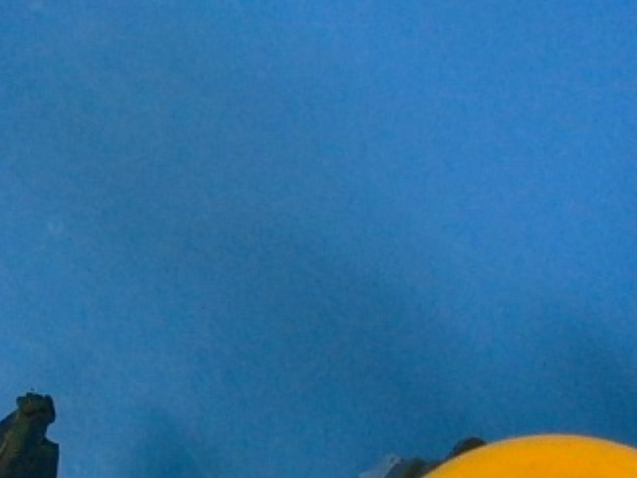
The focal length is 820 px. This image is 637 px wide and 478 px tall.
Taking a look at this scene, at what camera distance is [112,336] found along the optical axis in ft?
0.435

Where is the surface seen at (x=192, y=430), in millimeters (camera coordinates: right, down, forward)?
(-20, 30, 129)

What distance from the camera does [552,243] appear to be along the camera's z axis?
5.94 inches

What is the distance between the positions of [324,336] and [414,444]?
0.075ft

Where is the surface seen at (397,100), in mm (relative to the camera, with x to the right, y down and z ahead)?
(15, -26, 157)

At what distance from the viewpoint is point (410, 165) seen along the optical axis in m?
0.152

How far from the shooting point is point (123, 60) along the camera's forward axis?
0.498 feet

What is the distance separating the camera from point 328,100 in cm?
15.5

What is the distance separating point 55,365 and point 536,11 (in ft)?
0.387

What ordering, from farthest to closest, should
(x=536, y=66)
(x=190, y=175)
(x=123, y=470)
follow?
(x=536, y=66) → (x=190, y=175) → (x=123, y=470)

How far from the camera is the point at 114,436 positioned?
127 mm

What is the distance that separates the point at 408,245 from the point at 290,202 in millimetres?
22

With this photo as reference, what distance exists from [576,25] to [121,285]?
107 mm

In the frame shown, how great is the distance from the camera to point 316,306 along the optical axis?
0.458ft

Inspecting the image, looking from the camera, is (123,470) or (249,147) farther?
(249,147)

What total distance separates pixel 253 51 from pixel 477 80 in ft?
0.145

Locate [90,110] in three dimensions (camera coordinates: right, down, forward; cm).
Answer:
(-4.1, -2.3, 14.7)

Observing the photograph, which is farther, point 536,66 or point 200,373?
point 536,66

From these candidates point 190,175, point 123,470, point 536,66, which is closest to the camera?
point 123,470

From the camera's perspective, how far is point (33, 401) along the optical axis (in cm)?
9.6

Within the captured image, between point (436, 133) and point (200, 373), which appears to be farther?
point (436, 133)

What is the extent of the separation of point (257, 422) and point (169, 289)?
0.027 meters

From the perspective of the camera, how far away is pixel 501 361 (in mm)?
141
